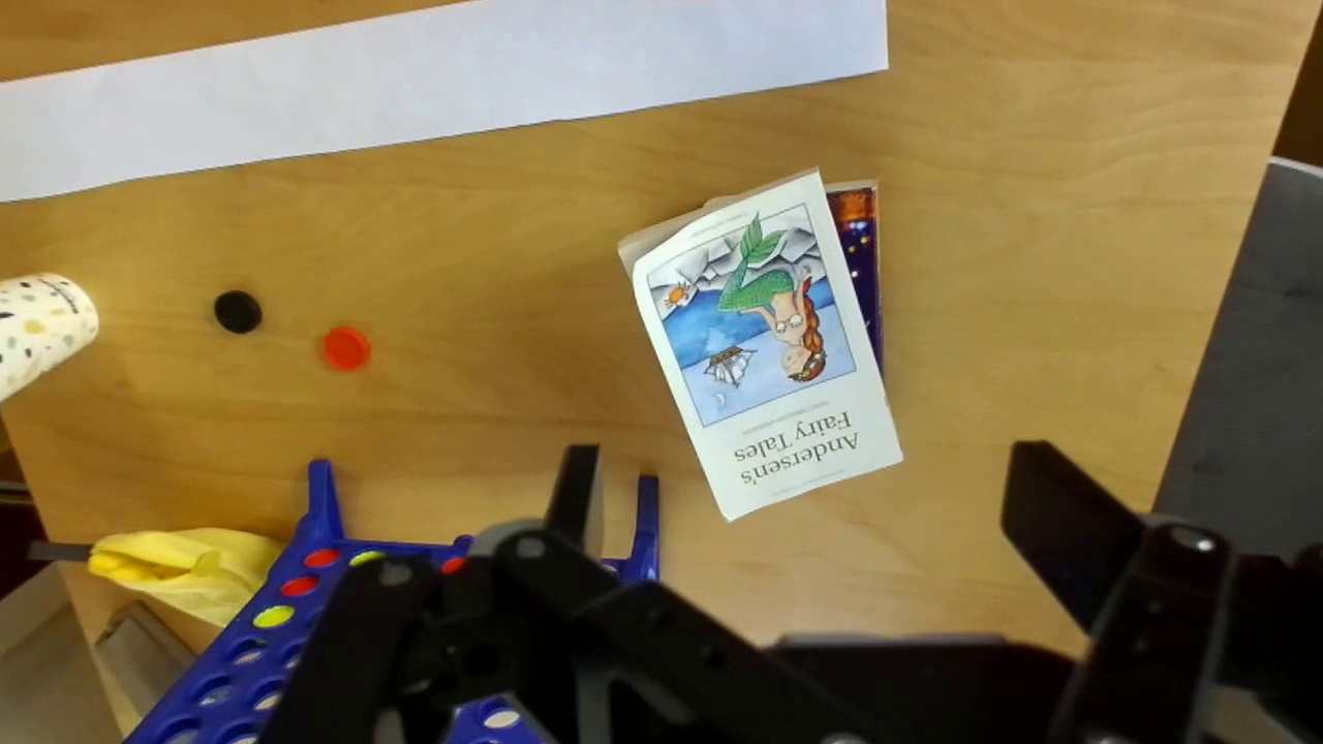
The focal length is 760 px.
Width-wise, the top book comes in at 0.126 m.
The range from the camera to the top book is 0.466 m.
